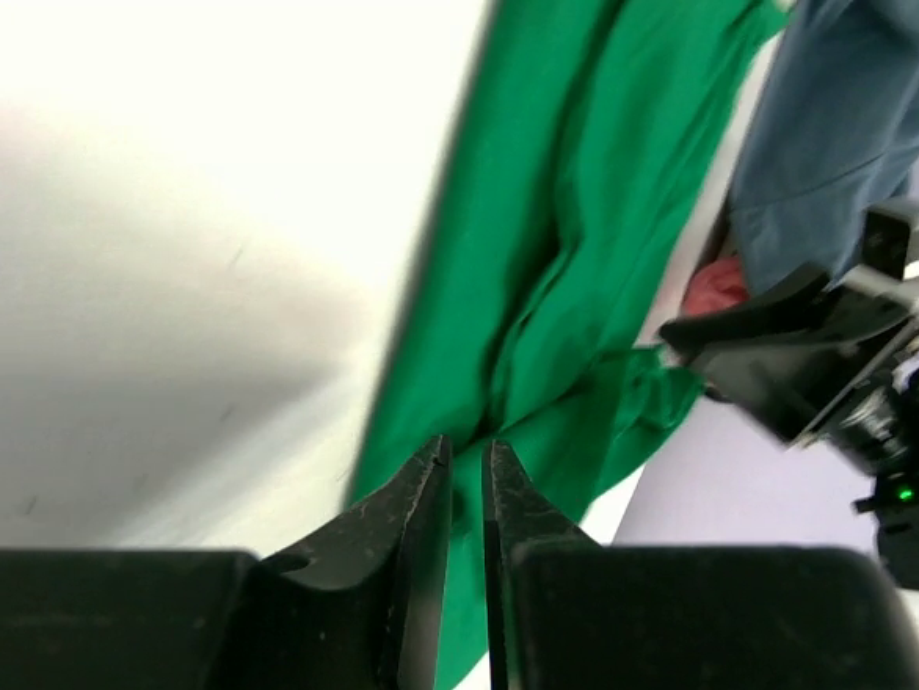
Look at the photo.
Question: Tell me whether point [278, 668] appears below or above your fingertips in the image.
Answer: below

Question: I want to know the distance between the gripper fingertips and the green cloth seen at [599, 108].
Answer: 11.6 cm

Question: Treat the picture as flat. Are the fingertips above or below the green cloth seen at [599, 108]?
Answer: below

